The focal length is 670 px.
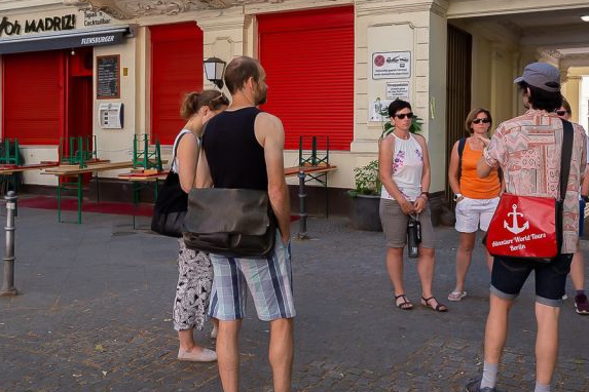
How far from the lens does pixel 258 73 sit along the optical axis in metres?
3.45

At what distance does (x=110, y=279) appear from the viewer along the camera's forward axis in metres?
7.17

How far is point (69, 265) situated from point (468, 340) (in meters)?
4.86

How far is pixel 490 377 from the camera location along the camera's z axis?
3824 mm

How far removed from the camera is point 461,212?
5995 mm

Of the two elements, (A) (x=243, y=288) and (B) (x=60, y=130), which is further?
(B) (x=60, y=130)

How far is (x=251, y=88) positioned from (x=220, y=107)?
104 cm

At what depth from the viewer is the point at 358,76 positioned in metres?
11.2

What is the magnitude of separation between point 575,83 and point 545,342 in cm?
2640

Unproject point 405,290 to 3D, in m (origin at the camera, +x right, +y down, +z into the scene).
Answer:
(1.06, 0.90, 6.50)

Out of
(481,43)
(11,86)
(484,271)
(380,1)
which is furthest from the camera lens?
(11,86)

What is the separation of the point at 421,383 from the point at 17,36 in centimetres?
1387

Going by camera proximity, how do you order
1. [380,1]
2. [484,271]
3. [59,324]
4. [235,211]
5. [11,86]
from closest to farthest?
[235,211], [59,324], [484,271], [380,1], [11,86]

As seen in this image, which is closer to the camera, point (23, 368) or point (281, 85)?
point (23, 368)

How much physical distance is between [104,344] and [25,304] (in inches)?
61.9

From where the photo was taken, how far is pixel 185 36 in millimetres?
13290

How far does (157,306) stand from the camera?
6.06m

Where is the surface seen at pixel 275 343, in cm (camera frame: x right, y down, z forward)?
(-9, 75, 350)

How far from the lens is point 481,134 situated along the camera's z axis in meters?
6.04

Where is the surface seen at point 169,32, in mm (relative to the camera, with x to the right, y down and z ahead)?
(-2528, -3312, 13476)

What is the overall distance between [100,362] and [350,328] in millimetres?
1864

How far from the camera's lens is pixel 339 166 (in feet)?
38.0
